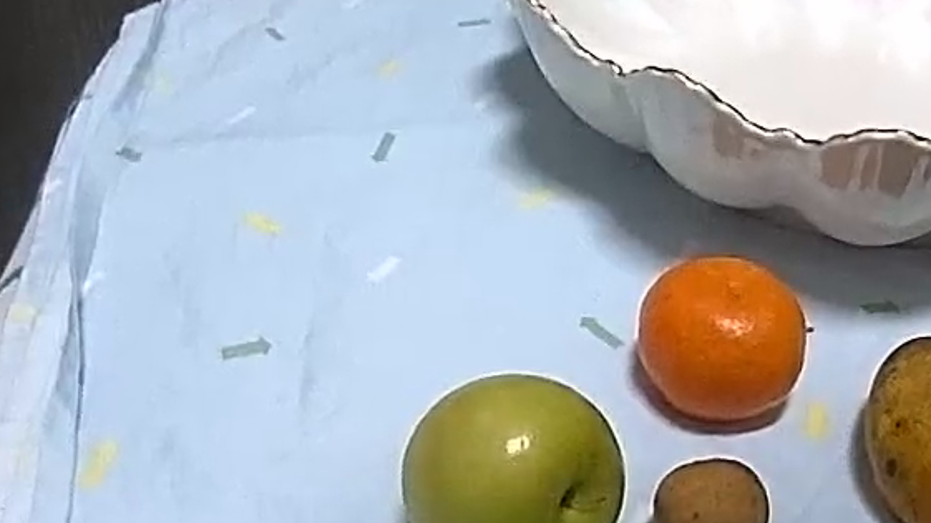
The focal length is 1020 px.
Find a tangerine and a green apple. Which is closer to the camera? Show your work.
Tangerine: at (719, 336), depth: about 24.8 cm
Green apple: at (511, 482), depth: about 20.5 cm
Compare the depths: 20.5 < 24.8
Answer: green apple
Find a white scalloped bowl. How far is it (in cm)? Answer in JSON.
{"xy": [855, 62], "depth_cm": 40.6}
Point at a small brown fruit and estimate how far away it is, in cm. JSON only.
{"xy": [709, 515], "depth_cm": 22.1}
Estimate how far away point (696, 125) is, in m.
0.272
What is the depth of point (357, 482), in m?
0.254
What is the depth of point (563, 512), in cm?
21.2
